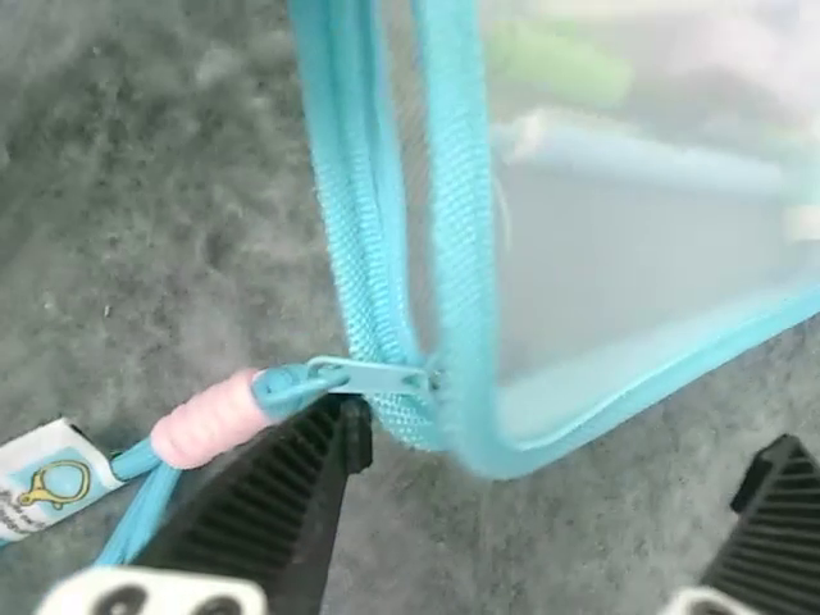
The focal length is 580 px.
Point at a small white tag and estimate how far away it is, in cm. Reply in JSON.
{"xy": [55, 473], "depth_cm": 14.6}
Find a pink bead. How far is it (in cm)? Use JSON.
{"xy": [221, 417], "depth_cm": 12.1}
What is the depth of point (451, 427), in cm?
11.8
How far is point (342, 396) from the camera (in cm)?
12.1
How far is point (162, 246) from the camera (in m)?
0.153
